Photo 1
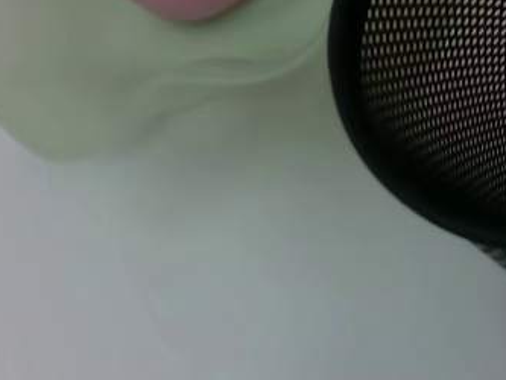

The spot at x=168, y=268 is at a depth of 288mm.
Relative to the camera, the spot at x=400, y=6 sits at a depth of 167mm.
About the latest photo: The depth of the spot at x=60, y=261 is 316mm.
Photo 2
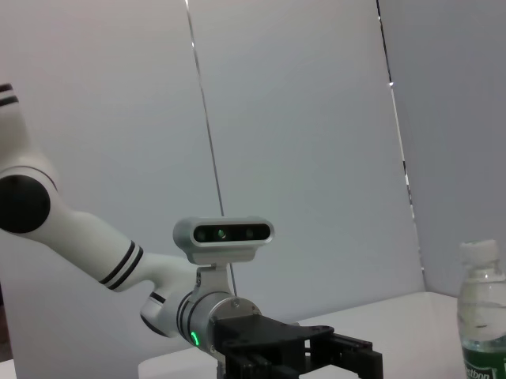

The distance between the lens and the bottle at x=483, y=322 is 434mm.
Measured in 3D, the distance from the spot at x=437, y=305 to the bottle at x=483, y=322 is 503mm.
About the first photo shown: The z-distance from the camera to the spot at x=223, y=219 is 282mm.
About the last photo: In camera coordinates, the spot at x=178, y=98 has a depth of 913mm.
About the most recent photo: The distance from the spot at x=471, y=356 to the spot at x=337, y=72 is 670mm.
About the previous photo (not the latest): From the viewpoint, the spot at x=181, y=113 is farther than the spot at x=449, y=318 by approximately 78mm.
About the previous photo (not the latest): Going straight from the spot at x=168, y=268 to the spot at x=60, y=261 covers 47mm.
